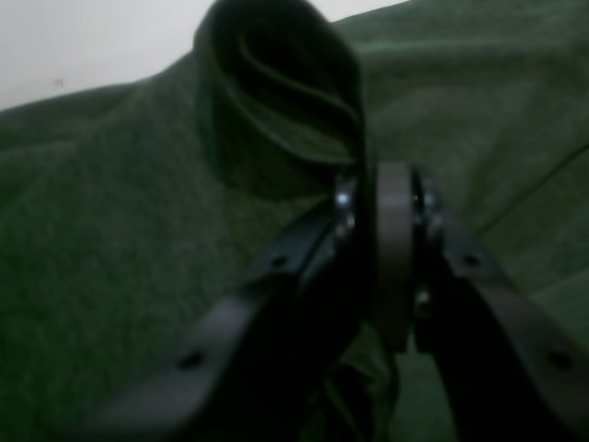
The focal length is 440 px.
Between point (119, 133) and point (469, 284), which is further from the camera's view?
point (119, 133)

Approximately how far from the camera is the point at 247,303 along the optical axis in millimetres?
76

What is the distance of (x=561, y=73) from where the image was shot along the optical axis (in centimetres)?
17.8

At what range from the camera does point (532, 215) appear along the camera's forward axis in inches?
6.41

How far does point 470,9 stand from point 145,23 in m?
0.141

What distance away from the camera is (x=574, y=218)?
0.167 metres

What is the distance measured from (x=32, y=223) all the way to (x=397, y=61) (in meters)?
0.134

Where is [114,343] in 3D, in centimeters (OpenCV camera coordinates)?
(-5.0, 3.5, 14.0)

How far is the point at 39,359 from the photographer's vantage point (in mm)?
140

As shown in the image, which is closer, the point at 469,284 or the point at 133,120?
the point at 469,284

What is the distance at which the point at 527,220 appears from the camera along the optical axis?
0.162 meters

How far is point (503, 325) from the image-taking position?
2.48 inches

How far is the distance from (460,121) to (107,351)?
0.145m

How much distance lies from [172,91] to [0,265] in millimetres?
70

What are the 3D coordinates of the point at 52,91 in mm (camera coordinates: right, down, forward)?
(-84, -46, 174)

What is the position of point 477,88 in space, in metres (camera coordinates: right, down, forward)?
(0.076, -0.055, 0.171)

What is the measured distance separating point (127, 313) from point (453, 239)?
0.099 metres

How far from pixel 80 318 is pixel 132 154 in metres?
0.051

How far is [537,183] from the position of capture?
0.165m

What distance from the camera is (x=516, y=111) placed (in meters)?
0.170
